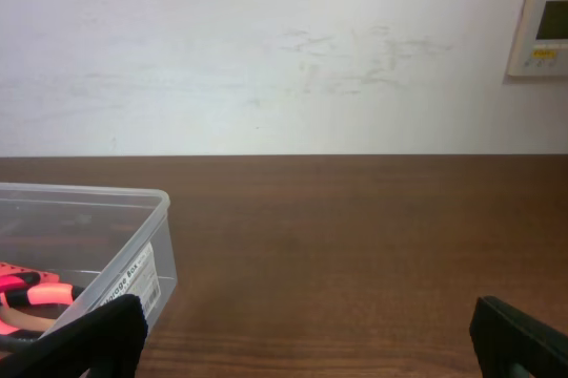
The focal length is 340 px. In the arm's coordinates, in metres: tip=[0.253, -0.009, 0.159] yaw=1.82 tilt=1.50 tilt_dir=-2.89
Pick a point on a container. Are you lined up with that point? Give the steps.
Container: pixel (73, 231)
Going straight down, the gripper lands: below the image
Gap right in the image ≈ -0.235 m
Gap up in the image ≈ 0.206 m
Image right, in the arm's axes = (cos(yaw), sin(yaw)) = (cos(1.82), sin(1.82)) = (-0.247, 0.969)
Image up, in the arm's axes = (-sin(yaw), cos(yaw)) = (-0.969, -0.247)
Move = gap right * image right + gap up * image up = -0.235 * (-0.247, 0.969) + 0.206 * (-0.969, -0.247) = (-0.142, -0.279) m
New position = tip + move = (0.253, -0.009) + (-0.142, -0.279) = (0.111, -0.288) m
Length of the move = sqrt((-0.142)^2 + (-0.279)^2) = 0.313 m
Lined up (within 0.02 m)? 0.313 >= 0.02, so no
